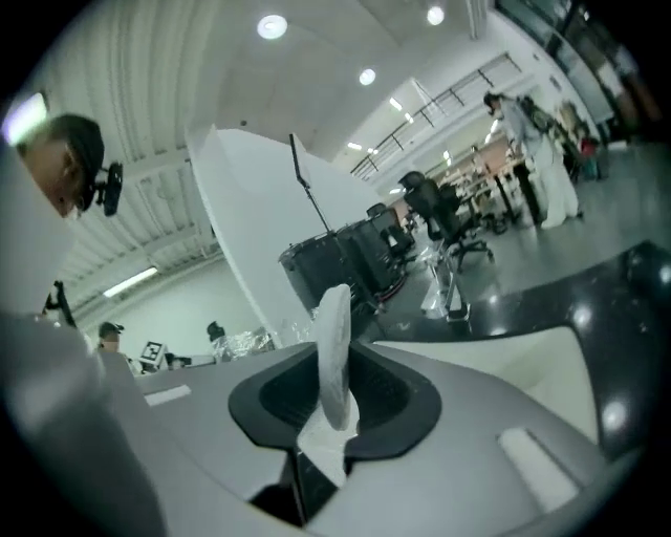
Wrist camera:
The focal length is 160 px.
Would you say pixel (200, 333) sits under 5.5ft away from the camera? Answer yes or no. no
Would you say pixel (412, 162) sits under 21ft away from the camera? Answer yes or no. yes
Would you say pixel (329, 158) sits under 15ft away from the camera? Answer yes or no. no
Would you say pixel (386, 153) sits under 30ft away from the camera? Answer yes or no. yes
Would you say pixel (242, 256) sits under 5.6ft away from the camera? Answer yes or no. yes
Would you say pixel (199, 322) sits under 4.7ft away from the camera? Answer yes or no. no
